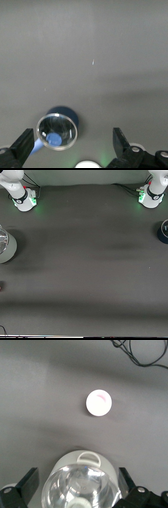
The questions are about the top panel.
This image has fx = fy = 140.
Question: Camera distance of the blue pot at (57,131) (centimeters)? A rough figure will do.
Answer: 54 centimeters

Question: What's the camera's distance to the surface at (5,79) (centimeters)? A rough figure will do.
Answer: 60 centimeters

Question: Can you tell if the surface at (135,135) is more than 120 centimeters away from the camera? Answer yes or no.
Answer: no

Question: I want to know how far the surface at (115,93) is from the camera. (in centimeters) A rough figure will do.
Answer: 58 centimeters

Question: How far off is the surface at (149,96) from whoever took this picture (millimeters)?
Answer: 575 millimeters

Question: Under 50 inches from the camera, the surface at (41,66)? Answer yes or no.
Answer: yes

